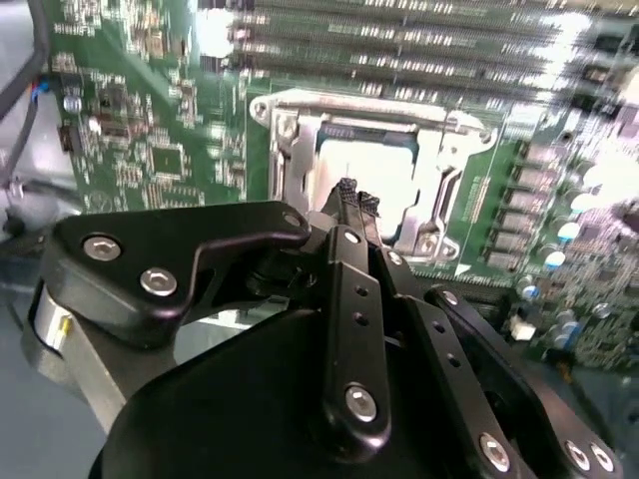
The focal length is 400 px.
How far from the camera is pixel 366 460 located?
6.1cm

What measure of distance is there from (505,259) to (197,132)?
0.500 feet

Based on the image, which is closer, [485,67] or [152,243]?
[152,243]

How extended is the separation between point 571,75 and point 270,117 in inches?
4.60

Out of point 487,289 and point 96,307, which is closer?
point 96,307

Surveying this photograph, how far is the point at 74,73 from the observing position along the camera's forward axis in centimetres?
17.1

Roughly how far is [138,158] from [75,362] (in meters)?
0.139

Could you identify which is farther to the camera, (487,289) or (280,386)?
(487,289)

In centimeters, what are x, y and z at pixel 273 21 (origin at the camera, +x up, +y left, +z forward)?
(8.1, 1.7, 14.8)

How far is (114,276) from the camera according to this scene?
68mm

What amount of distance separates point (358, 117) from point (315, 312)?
0.328ft

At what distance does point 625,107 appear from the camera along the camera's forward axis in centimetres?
13.4

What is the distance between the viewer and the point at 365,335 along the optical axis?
0.256 feet

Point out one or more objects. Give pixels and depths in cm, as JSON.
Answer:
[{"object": "cpu", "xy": [375, 169], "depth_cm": 16.8}]

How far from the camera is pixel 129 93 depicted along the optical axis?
0.568 ft

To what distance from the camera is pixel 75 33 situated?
6.42 inches

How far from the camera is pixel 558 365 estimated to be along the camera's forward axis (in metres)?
0.210

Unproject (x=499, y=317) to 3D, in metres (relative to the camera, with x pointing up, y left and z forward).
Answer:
(-0.041, -0.092, 0.199)
